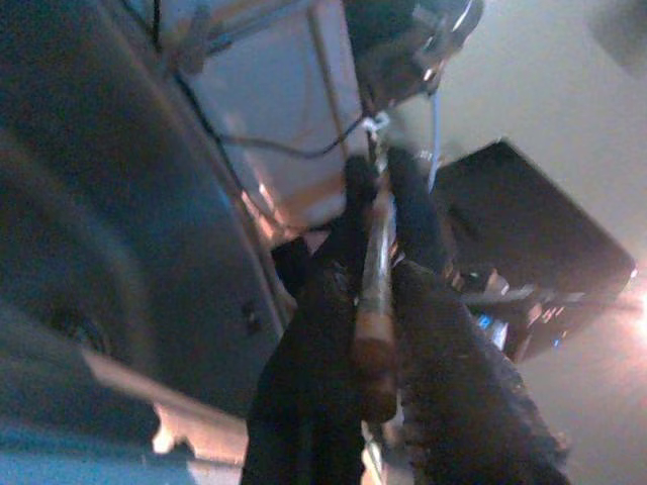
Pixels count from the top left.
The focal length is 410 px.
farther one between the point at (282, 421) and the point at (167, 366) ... point at (167, 366)
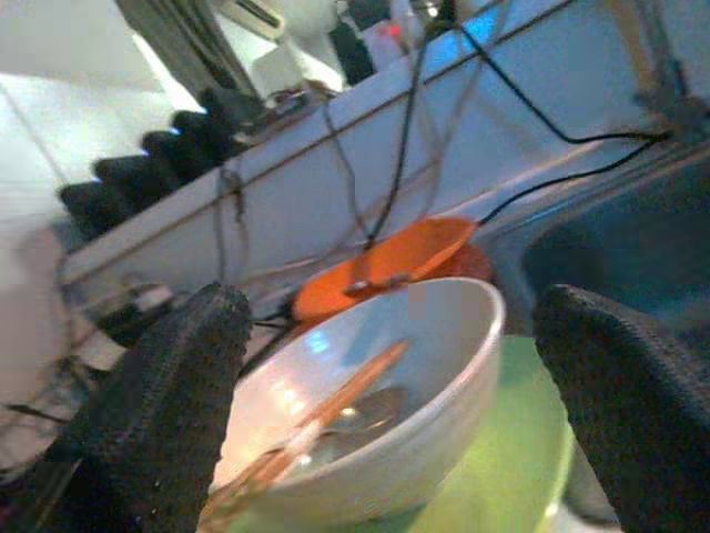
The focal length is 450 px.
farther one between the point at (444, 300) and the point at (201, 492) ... point at (444, 300)
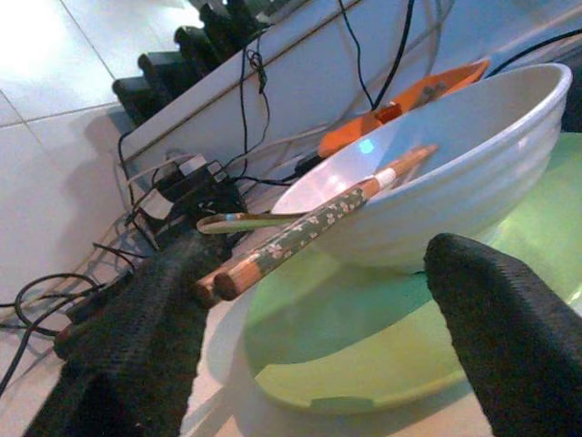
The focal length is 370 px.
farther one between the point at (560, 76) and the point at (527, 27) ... point at (527, 27)
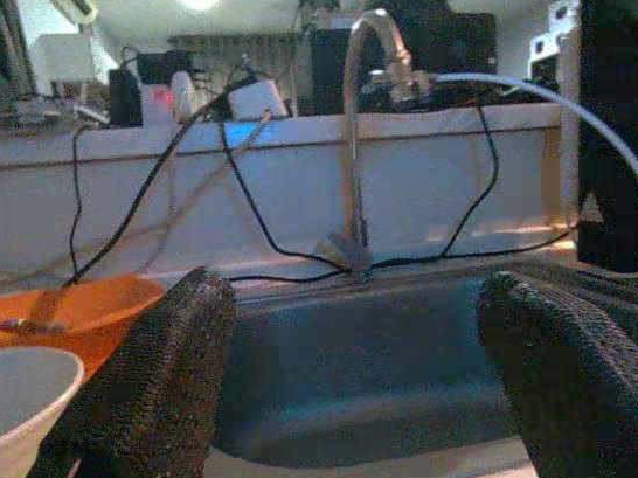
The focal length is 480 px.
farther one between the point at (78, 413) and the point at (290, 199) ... point at (290, 199)
